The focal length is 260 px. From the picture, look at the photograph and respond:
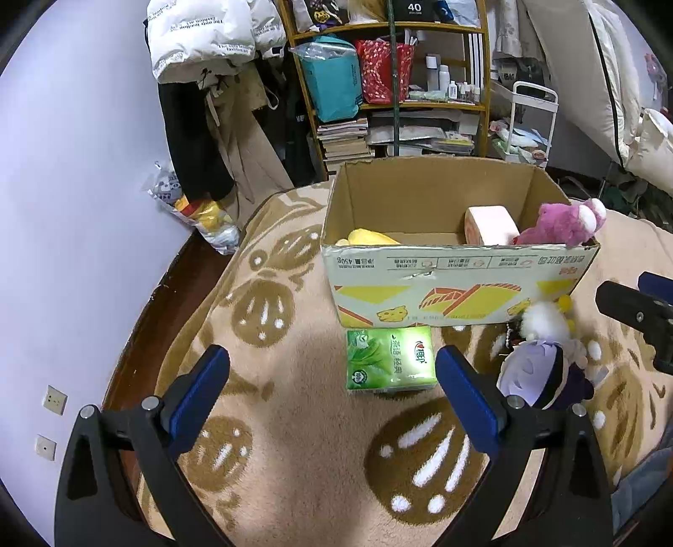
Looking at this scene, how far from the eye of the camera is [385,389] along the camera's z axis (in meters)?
0.193

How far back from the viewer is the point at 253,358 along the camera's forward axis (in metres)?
0.270

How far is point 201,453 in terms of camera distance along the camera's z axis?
0.200 metres

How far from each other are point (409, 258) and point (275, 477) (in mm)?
221

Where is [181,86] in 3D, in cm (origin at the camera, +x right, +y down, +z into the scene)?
(-48.1, -59.6, 55.2)

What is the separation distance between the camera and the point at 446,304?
20.6cm

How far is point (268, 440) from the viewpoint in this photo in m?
0.205

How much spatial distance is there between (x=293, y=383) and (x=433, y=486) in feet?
0.548

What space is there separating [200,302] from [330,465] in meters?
0.952

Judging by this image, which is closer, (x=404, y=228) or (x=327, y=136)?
(x=404, y=228)

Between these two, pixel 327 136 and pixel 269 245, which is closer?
pixel 269 245

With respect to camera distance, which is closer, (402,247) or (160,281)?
(402,247)

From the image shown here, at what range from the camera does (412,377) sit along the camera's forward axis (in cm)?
18.8

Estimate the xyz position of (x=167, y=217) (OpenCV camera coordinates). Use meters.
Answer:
(-0.697, -0.240, 0.918)

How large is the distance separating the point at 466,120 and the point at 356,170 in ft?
2.957

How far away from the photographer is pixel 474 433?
65 millimetres

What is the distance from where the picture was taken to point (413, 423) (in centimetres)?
18.9

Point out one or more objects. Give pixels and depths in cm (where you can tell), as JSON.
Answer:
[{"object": "pink bear plush", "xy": [564, 223]}, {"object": "green tissue pack", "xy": [389, 358], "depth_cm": 19.9}, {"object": "white fluffy plush", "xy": [545, 322], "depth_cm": 16.9}, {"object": "open cardboard box", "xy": [459, 269], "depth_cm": 17.1}, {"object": "purple-haired doll", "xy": [543, 375], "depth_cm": 14.5}, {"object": "white wall", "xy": [63, 211]}]
